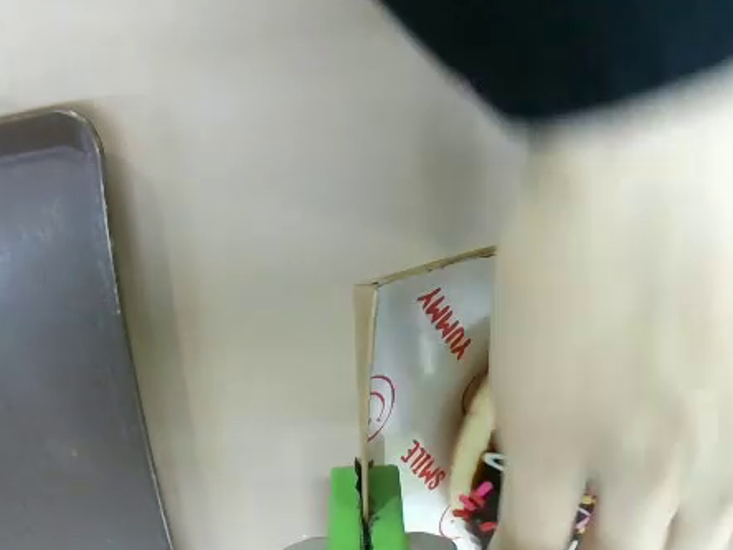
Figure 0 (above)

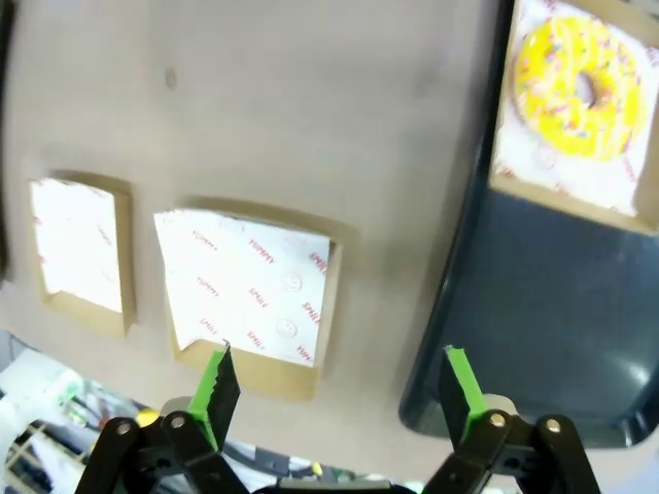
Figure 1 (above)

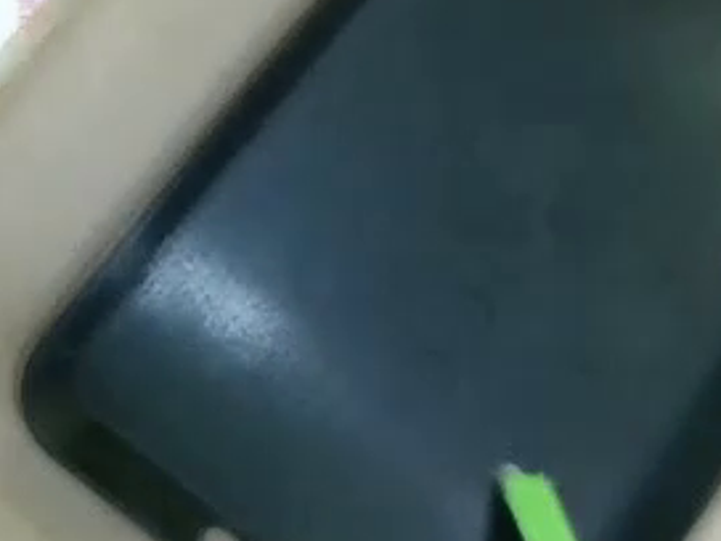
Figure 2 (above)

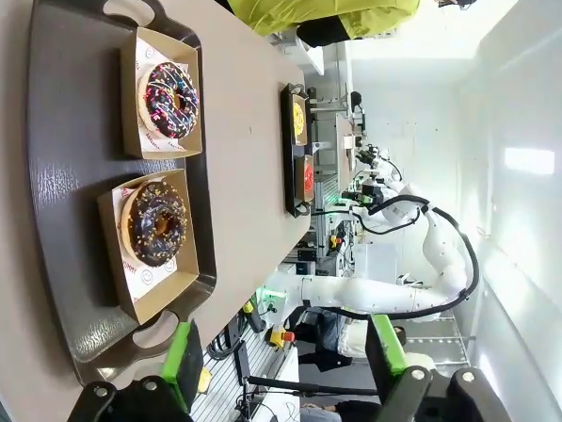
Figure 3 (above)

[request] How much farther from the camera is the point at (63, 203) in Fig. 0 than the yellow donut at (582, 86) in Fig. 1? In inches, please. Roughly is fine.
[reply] 5 inches
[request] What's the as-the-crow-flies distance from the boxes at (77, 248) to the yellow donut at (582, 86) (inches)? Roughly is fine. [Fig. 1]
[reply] 17 inches
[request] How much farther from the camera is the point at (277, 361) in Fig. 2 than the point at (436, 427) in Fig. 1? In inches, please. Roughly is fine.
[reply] 4 inches
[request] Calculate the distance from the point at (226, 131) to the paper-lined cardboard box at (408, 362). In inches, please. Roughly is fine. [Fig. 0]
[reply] 8 inches
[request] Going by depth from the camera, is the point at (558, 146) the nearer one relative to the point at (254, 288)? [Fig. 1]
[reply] Yep
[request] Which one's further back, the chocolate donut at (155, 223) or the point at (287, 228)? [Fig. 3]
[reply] The point at (287, 228)
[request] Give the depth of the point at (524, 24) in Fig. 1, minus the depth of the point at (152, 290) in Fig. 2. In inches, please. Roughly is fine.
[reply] -7 inches
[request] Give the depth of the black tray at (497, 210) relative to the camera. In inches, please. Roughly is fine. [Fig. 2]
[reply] 16 inches
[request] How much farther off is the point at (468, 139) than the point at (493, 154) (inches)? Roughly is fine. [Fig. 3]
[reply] 25 inches
